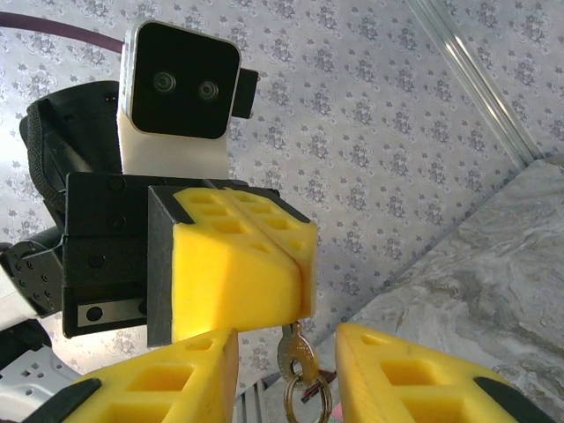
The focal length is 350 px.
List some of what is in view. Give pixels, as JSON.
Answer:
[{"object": "thin metal split ring", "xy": [306, 399]}]

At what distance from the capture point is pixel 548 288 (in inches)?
15.72

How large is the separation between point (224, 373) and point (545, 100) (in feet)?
2.597

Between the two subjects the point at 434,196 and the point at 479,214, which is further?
the point at 434,196

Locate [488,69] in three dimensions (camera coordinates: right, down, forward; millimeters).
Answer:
(418, -291, 693)

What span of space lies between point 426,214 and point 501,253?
21.9 cm

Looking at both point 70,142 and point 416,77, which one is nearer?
point 70,142

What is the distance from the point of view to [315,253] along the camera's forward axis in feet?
0.338

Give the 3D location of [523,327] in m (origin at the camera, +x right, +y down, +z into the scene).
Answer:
(0.265, 0.128, 0.376)

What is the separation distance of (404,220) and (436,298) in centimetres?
22.4

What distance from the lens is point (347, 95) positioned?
69.3 cm

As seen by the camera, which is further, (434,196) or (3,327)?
(434,196)

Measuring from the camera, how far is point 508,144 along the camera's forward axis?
0.735 m

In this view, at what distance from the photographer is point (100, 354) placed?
619mm

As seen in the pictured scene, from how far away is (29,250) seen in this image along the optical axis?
0.768ft

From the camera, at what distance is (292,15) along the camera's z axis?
67.5 centimetres

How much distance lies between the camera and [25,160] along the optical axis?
1.935 ft

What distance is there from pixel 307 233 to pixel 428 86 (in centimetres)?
72.7
